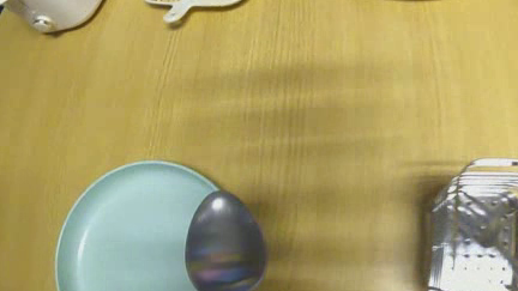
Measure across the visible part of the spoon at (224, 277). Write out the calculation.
Real size ≈ 3.0 cm
Edges: (195, 288), (265, 263)
Size in the image = √((265 - 195)² + (288 - 263)²) = 74 px
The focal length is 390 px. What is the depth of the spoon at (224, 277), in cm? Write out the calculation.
Distance = focal length · real size / size in the image = 390 · 3.0 / 74 = 15.8 cm
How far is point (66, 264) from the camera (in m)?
0.353
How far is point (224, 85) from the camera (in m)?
0.366
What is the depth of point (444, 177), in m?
0.273
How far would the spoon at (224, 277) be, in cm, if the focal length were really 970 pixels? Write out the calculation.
Distance = focal length · real size / size in the image = 970 · 3.0 / 74 = 39.3 cm
